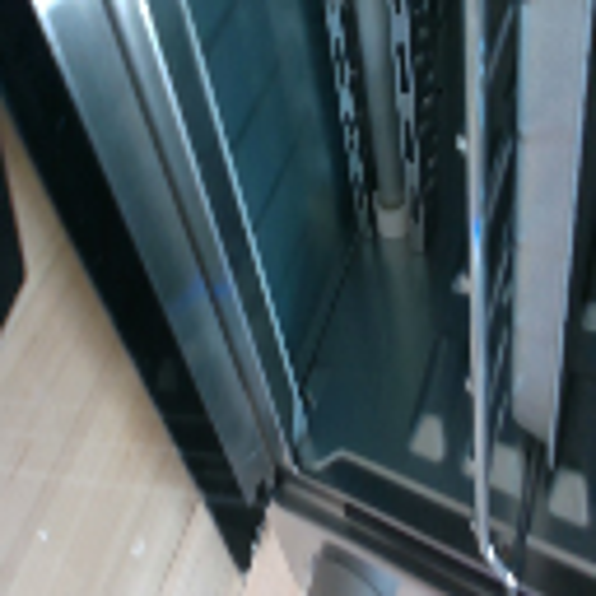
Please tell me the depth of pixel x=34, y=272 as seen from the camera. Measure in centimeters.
13.7
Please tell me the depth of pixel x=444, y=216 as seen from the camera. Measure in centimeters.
24.9
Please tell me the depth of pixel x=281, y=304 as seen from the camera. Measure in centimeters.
20.8
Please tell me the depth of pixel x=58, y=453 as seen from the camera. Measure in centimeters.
15.1
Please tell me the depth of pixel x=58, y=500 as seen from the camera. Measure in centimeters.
15.3
